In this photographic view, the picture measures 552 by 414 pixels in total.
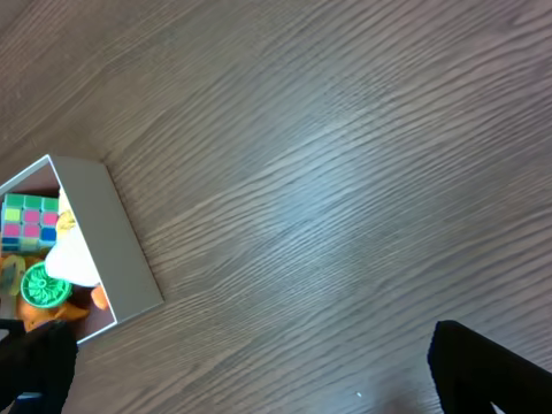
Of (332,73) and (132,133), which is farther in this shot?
(132,133)

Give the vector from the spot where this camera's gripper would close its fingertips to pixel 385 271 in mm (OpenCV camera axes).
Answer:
(117, 31, 289)

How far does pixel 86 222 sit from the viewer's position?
1.240ft

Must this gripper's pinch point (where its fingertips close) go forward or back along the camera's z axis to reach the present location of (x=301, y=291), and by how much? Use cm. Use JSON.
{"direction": "forward", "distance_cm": 30.7}

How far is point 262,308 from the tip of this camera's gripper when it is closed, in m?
0.326

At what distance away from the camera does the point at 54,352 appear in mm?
84

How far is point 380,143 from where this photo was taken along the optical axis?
38.5 cm

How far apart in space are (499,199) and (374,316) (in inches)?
6.38

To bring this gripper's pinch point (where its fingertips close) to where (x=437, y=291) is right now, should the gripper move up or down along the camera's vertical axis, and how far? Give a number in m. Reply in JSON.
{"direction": "down", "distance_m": 0.047}

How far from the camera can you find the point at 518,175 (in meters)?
0.358

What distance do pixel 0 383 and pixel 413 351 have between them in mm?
378

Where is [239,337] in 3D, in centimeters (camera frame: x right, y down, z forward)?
(-4.1, 14.7, 41.7)

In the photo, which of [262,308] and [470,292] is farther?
[262,308]

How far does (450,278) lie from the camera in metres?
0.370

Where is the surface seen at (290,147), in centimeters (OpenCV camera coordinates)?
(1.5, -6.4, 40.5)

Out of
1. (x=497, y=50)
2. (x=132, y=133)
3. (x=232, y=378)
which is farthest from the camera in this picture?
(x=132, y=133)

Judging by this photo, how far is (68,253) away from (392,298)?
13.38 inches

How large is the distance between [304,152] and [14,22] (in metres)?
0.458

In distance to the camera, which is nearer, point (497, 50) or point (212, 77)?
point (497, 50)

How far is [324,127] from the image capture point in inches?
15.62

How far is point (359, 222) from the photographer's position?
0.389 meters

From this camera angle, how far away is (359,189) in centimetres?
38.9

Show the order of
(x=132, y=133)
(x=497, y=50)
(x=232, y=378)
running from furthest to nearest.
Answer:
(x=132, y=133) > (x=232, y=378) > (x=497, y=50)

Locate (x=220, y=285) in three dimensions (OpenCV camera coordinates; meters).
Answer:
(-0.064, 0.090, 0.423)

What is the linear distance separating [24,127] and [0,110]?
0.053m

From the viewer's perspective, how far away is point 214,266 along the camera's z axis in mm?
424

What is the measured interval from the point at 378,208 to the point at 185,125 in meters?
0.236
